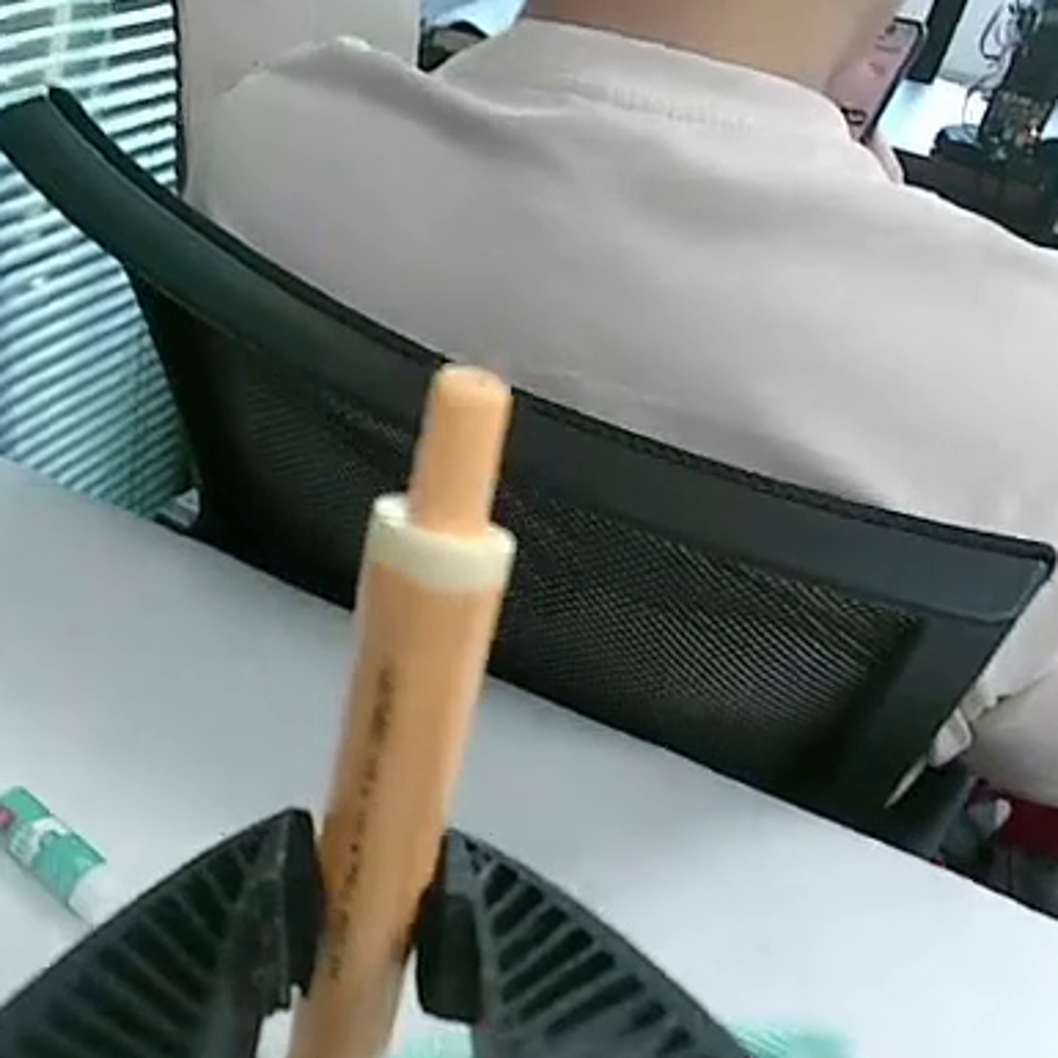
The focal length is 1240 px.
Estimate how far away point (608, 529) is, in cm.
44.9
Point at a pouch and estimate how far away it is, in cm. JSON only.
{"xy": [798, 1056], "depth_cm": 42.6}
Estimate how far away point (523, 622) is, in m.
0.508
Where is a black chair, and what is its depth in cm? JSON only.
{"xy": [677, 608], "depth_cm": 46.7}
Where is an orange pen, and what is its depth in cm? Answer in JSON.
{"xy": [388, 798], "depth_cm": 12.7}
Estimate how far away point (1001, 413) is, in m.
0.428
